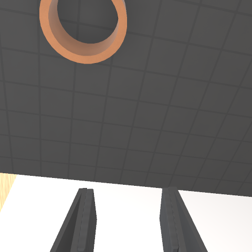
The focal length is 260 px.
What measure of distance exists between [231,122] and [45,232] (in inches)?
19.31

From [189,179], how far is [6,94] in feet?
1.162

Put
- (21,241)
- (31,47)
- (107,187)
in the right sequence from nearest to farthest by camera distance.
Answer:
1. (31,47)
2. (21,241)
3. (107,187)

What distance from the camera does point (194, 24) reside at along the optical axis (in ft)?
1.084

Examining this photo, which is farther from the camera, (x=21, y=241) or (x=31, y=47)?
(x=21, y=241)

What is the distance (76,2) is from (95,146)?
0.226 metres

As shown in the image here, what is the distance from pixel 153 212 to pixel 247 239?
267 millimetres

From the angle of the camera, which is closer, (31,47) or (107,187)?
(31,47)

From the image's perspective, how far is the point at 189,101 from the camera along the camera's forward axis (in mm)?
396

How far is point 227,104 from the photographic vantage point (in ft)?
1.316

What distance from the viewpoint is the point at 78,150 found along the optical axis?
0.448 metres

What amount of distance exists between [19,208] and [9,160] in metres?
0.258

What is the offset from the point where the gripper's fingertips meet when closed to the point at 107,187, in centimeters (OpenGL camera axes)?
(-5.6, -15.5, -66.9)

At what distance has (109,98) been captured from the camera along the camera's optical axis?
0.391m

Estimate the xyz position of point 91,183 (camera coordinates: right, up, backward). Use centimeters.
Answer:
(-10.3, -17.2, -76.2)

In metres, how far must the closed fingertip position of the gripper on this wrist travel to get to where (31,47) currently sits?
0.312

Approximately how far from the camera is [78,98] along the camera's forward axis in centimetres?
39.0

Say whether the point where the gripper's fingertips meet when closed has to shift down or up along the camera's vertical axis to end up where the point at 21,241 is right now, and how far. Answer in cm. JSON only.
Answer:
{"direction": "down", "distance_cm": 23.4}

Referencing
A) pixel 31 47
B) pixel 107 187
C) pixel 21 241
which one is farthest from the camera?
pixel 107 187

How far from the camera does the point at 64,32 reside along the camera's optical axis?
0.328 metres

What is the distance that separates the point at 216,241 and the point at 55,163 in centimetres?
48.4

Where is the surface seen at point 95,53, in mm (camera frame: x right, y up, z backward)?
(-36, 87, -308)

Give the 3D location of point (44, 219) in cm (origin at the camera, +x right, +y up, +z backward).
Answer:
(-20.2, -23.2, -64.4)

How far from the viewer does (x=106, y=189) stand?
756mm

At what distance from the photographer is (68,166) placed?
46.8 centimetres
